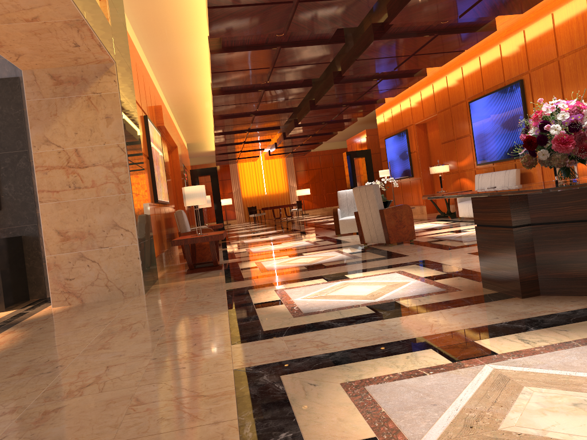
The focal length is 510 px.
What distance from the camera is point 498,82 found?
405 inches

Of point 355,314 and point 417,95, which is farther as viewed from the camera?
point 417,95

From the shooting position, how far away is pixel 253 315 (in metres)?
4.01

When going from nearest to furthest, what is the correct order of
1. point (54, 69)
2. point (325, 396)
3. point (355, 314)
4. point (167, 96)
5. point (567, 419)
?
point (567, 419), point (325, 396), point (355, 314), point (54, 69), point (167, 96)

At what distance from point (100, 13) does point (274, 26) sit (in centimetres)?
243

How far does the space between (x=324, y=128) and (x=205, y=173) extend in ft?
15.2

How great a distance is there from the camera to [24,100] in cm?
681

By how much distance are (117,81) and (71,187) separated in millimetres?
1345

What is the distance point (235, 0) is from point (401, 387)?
5044 millimetres

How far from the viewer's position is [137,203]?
20.5 feet

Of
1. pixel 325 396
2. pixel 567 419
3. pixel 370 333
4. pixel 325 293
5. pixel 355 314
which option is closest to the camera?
pixel 567 419

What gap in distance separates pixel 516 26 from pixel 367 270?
6537 mm

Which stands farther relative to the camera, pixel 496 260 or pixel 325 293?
pixel 325 293

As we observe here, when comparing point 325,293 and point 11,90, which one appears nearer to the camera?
point 325,293

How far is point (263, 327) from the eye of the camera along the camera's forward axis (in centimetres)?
359

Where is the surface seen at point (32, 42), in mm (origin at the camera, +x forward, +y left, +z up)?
(4986, 2563, 1548)

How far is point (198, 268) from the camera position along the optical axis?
761cm

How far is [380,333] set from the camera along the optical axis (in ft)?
10.1

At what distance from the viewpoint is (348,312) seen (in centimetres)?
371

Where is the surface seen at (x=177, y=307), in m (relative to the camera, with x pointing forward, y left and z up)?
(4.79, 1.09, -1.02)

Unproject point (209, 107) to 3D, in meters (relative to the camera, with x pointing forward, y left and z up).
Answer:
(16.17, 2.67, 2.94)

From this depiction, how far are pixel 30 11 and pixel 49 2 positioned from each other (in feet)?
0.82

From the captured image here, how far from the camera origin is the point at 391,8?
24.1 ft
